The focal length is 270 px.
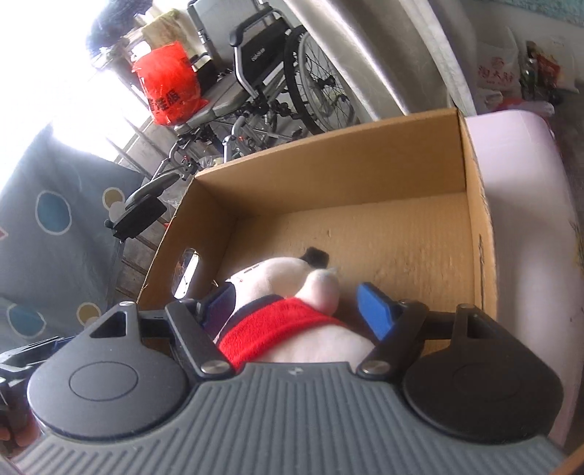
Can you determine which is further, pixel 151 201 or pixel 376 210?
pixel 151 201

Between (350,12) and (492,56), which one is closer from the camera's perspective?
(350,12)

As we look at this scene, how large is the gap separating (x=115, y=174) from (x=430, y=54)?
1.526 metres

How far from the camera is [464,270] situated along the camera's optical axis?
0.831 ft

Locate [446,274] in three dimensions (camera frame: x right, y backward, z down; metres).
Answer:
(0.166, -0.264, 0.049)

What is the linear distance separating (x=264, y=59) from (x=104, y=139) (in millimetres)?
1095

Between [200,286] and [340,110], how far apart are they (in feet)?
3.544

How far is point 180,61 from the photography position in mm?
979

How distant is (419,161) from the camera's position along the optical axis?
28.2cm

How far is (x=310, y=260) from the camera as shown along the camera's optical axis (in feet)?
1.210

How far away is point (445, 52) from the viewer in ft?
1.557

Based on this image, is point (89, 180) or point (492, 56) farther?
point (89, 180)

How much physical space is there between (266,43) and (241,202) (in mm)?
779

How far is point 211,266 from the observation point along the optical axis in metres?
0.451

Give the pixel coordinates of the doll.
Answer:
(292,322)

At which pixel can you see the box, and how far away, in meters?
(329, 154), 0.316 meters

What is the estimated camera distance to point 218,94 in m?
0.991

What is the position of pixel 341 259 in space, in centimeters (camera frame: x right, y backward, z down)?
(6.0, -34.8, 3.9)

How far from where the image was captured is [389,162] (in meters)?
0.297
